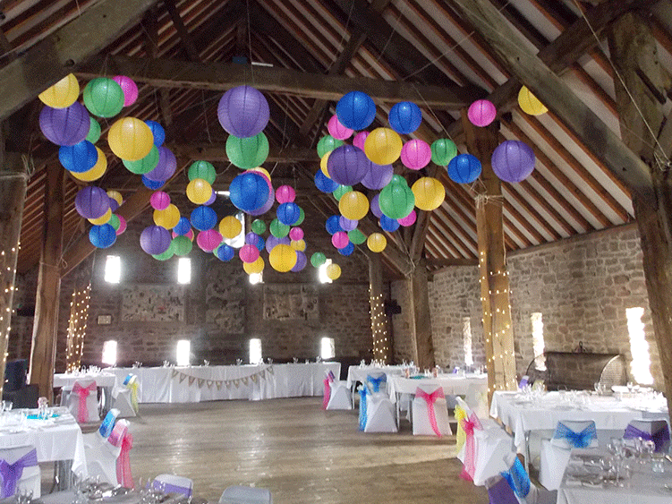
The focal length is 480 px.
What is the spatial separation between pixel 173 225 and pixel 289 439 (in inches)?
135

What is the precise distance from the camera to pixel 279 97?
9999mm

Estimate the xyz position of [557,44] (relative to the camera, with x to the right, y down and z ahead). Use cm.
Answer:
(215, -203, 481)

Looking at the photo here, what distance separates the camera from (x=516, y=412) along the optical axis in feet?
15.0

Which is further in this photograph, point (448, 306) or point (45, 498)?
point (448, 306)

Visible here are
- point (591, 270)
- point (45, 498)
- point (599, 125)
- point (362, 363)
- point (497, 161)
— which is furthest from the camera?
point (362, 363)

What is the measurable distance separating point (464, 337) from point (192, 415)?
5886 mm

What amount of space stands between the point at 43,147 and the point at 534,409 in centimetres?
608

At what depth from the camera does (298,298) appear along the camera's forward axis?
12859 mm

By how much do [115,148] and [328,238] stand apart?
943cm

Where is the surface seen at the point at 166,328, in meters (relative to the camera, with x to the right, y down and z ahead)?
(-4.28, 1.92, 11.83)

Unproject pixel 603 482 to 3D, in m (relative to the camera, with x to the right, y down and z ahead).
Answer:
(1.31, 1.13, 2.43)

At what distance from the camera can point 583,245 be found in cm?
747

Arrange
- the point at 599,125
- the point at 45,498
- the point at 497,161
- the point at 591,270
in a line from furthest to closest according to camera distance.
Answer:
the point at 591,270, the point at 497,161, the point at 599,125, the point at 45,498

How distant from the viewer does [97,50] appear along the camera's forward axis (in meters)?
3.04

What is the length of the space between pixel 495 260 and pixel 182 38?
17.0 ft

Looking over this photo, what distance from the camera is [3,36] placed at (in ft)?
14.4

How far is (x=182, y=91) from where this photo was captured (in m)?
8.57

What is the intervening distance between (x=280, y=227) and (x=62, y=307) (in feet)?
21.7

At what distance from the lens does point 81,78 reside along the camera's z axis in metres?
5.32

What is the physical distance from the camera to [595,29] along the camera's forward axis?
4.23 metres

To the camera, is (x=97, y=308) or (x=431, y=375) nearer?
(x=431, y=375)

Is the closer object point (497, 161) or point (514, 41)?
point (514, 41)
